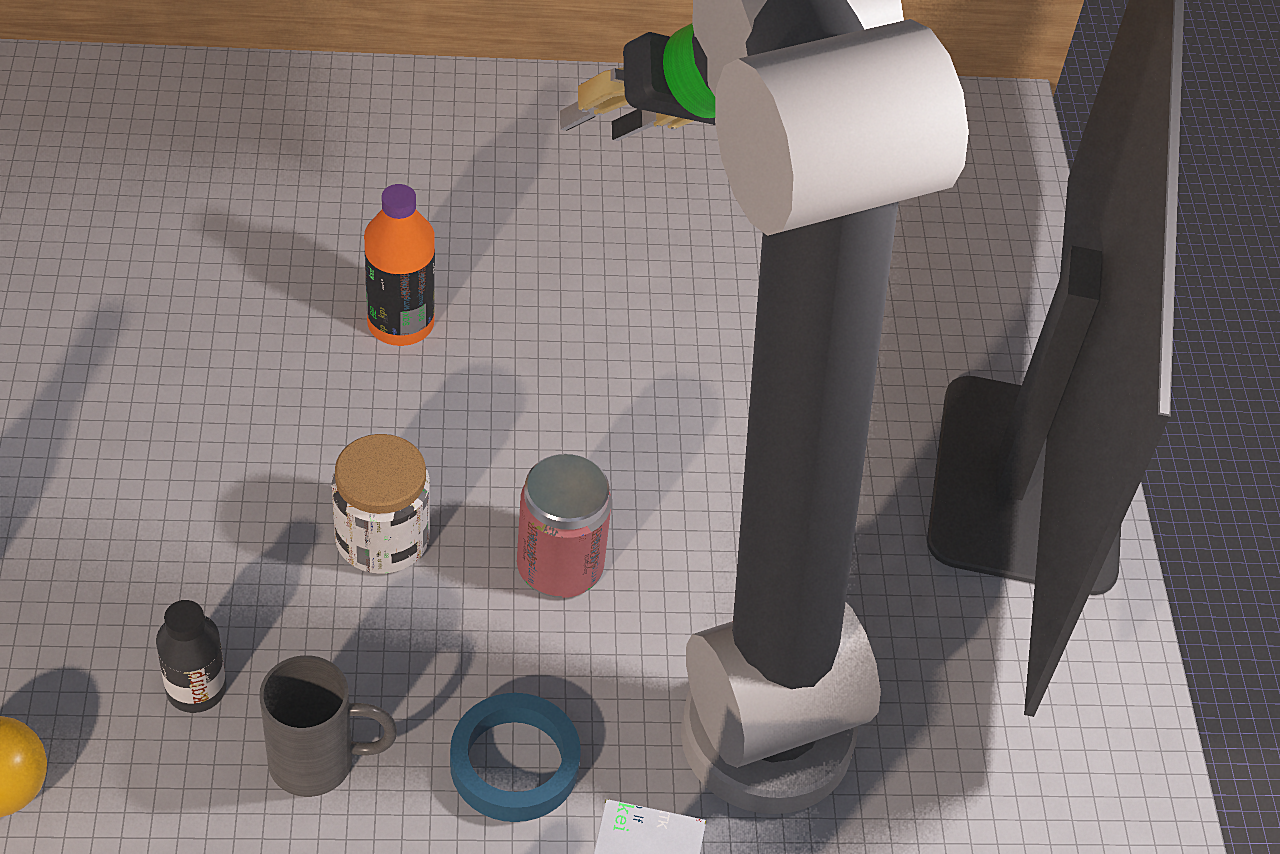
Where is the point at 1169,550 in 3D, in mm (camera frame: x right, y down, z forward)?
(695, 162, 2695)

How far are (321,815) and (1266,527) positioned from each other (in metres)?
1.571

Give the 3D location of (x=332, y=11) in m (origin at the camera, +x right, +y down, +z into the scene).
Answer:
(-0.316, -0.427, 2.110)

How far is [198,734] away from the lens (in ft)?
5.390

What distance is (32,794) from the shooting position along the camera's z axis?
156.2 cm

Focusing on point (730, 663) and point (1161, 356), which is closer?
point (1161, 356)

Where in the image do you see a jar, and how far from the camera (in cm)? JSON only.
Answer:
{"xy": [381, 503], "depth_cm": 167.4}

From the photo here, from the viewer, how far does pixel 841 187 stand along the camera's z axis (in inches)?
47.51

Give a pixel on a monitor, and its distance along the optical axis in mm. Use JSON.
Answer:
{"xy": [1079, 364], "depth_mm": 1677}

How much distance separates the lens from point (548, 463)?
1.696 metres

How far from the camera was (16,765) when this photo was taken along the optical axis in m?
1.544

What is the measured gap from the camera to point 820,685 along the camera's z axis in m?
1.561

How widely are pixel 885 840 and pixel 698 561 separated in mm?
299

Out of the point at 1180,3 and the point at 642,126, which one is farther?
the point at 642,126

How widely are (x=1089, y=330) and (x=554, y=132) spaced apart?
2.202 ft

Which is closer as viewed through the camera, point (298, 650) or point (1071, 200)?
point (298, 650)

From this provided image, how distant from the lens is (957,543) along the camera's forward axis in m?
1.809

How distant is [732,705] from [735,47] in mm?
490

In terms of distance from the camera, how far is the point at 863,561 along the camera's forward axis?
1.801 m
